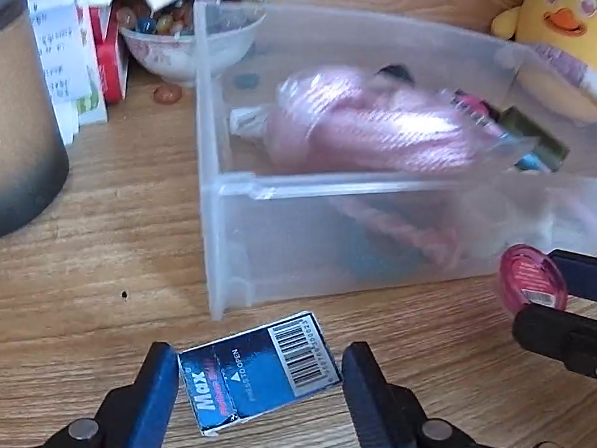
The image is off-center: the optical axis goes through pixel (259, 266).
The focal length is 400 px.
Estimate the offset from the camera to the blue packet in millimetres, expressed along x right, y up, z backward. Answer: -3, -37, -118
